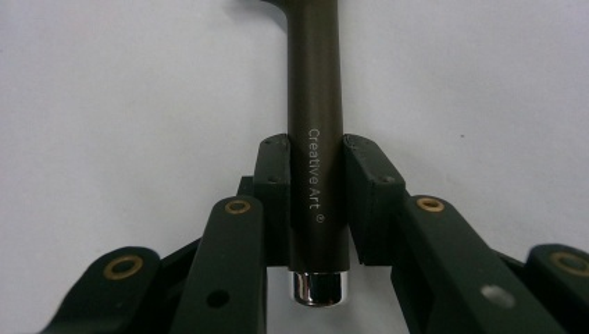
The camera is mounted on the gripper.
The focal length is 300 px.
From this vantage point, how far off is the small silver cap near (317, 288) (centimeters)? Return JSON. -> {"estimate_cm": 8}
